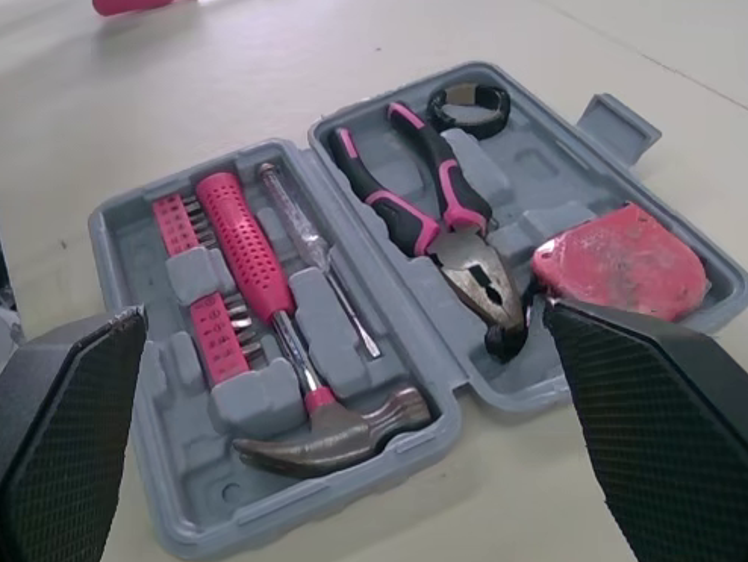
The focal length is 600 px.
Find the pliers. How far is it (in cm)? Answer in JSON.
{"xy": [471, 264], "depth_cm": 26.8}
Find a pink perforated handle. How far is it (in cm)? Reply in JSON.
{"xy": [259, 274], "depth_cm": 27.9}
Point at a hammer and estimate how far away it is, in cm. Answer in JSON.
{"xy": [342, 438], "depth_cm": 22.7}
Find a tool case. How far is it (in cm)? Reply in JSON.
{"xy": [548, 173], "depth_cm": 30.0}
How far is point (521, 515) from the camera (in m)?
0.21
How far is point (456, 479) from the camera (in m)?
0.22
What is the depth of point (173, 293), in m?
0.29
